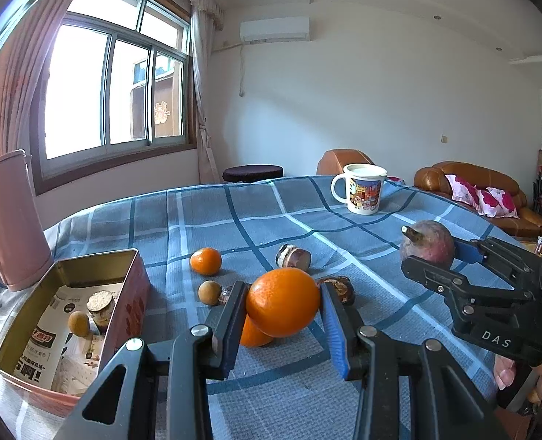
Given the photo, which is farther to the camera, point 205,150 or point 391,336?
point 205,150

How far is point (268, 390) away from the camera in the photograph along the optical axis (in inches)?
4.99

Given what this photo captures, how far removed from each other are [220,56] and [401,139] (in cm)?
240.0

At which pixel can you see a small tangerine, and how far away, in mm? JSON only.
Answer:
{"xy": [205, 261], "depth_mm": 260}

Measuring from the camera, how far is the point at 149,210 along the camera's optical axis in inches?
15.90

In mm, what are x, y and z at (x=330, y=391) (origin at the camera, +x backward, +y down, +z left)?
(-122, 122, -41)

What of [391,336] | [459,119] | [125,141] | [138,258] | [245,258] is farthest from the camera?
[459,119]

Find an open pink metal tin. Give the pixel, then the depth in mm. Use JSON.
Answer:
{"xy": [131, 299], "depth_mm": 174}

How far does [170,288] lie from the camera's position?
0.242m

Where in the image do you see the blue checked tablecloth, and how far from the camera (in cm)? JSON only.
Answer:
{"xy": [371, 291], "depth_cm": 22.6}

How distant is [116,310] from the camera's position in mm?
139

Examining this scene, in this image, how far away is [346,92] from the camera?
7.023 ft

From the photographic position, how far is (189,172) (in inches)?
89.06

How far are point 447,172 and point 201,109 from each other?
2847 mm

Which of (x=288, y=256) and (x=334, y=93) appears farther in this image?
(x=334, y=93)

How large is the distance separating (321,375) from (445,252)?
0.131 m

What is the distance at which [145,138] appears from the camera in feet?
5.301

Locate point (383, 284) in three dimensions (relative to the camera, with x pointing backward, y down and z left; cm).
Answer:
(-22.8, 7.4, -12.9)

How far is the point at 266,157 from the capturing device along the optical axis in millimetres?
2596

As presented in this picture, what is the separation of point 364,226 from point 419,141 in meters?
2.557
